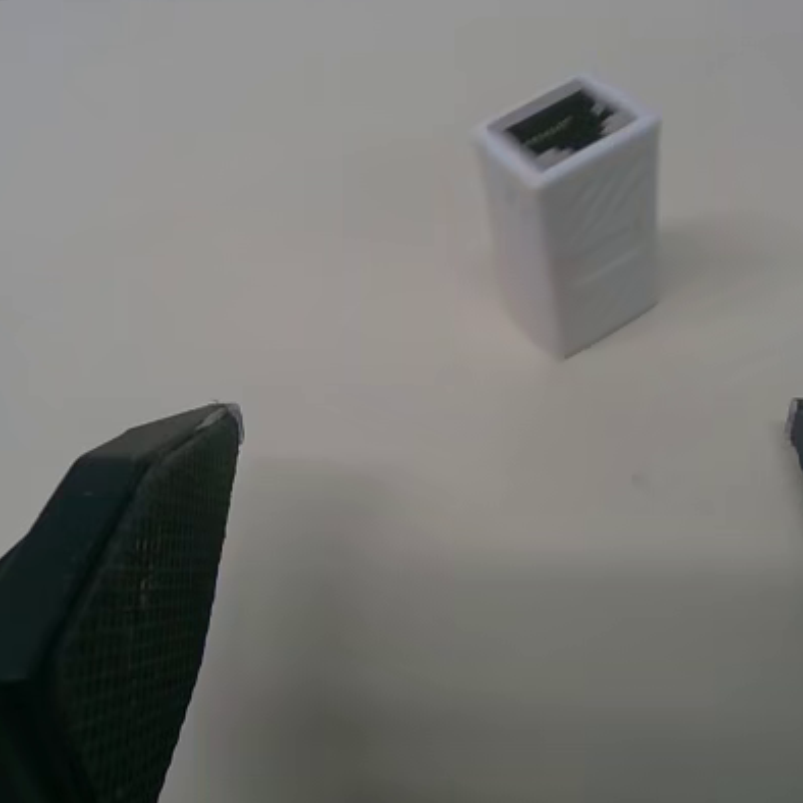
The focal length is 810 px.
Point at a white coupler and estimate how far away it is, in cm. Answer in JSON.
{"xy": [571, 231], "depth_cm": 10.7}
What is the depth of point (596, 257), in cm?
11.3
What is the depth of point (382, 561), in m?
0.11
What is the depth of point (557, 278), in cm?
11.2
